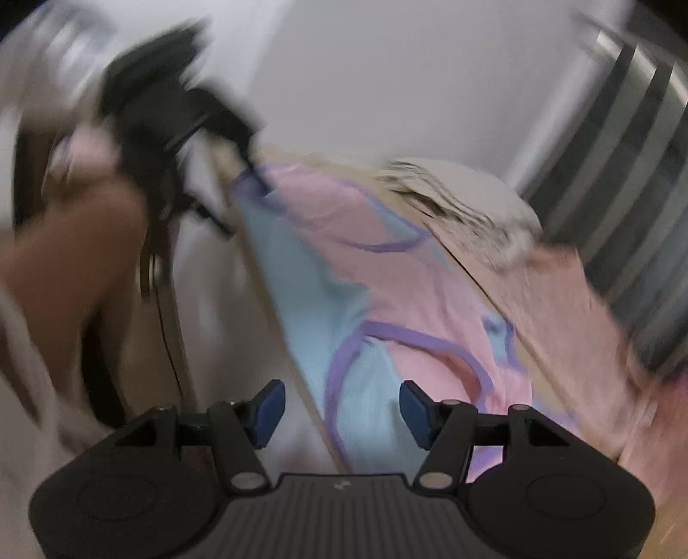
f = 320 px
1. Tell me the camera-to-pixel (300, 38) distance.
15.4 inches.
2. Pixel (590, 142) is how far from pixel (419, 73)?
22.6 inches.
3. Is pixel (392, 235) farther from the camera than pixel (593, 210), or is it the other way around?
Pixel (593, 210).
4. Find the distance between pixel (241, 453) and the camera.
2.6 inches.
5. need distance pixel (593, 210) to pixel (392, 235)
28.4 inches.
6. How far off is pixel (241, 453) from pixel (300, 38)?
23.4 inches.
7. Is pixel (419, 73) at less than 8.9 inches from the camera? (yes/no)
No.
